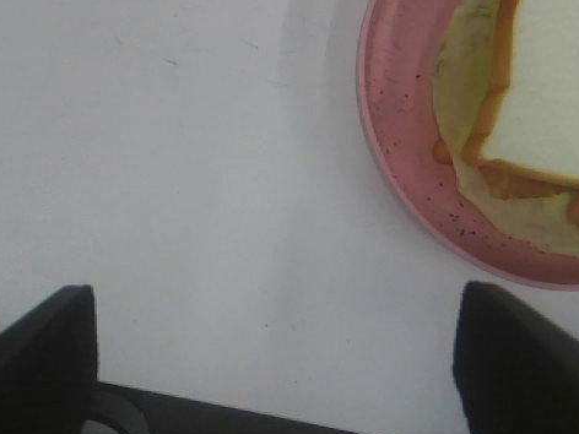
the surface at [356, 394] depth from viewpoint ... 32cm
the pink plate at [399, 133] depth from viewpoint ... 32cm
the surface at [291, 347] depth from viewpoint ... 31cm
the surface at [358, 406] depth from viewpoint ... 32cm
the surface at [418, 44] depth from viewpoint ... 32cm
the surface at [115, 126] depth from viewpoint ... 31cm
